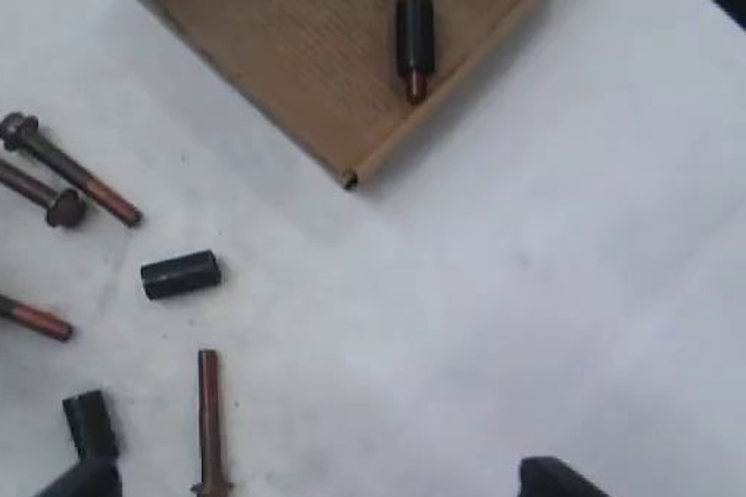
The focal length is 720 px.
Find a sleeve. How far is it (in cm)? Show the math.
Location: (180, 272)
Endpoints: (142, 285), (220, 266)
Span in the image = sqrt((220 - 142)^2 + (285 - 266)^2) = 80 px
Actual span ≈ 3.6 cm
Depth = focal length * actual span / span in the image = 720 * 3.6 / 80 = 32.4 cm
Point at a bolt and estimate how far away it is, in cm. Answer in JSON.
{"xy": [211, 427], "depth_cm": 33.6}
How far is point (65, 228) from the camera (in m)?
0.344
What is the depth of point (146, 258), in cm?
34.6
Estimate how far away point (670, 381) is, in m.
0.352
